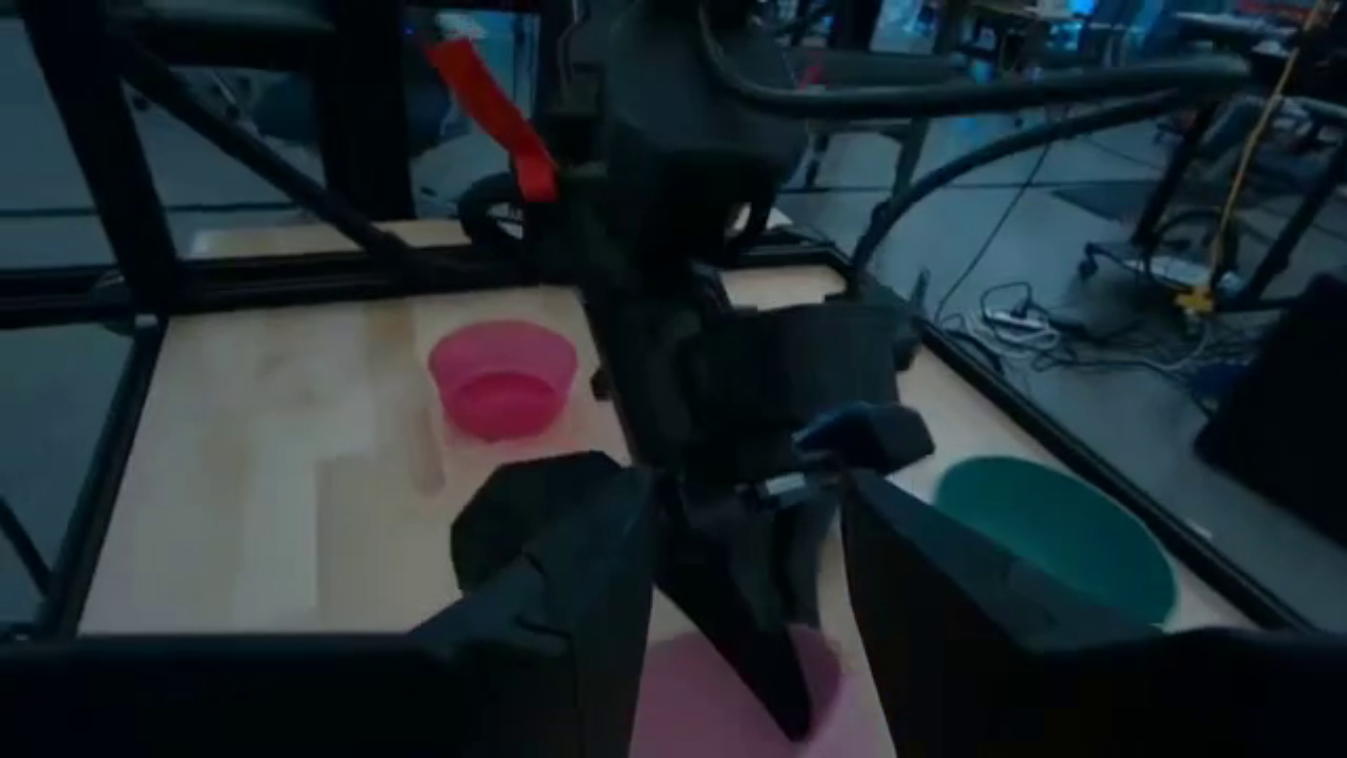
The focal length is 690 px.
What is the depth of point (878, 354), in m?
0.212
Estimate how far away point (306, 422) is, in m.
0.536
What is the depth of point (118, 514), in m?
0.443
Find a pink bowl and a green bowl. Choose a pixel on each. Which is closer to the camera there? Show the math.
Pink bowl: at (501, 365), depth ≈ 60.2 cm
Green bowl: at (1026, 504), depth ≈ 50.2 cm
Compare the depths: 50.2 < 60.2
Closer: green bowl
